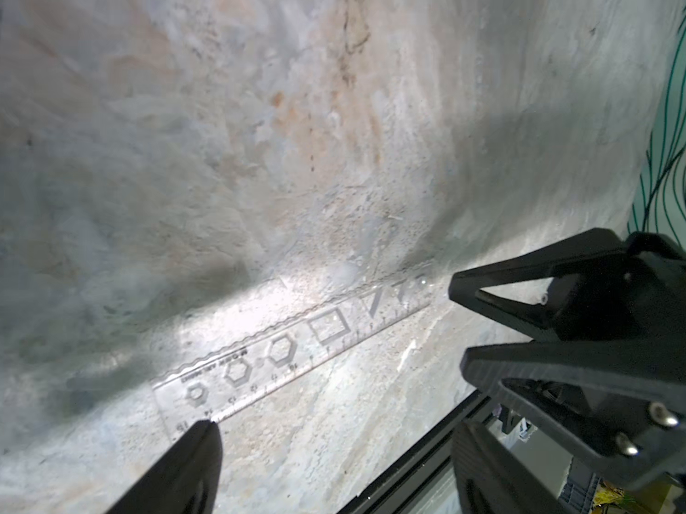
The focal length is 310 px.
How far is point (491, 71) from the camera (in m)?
0.186
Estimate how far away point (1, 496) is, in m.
0.094
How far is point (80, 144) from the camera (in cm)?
8.6
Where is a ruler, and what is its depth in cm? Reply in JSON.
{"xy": [221, 383], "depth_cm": 12.9}
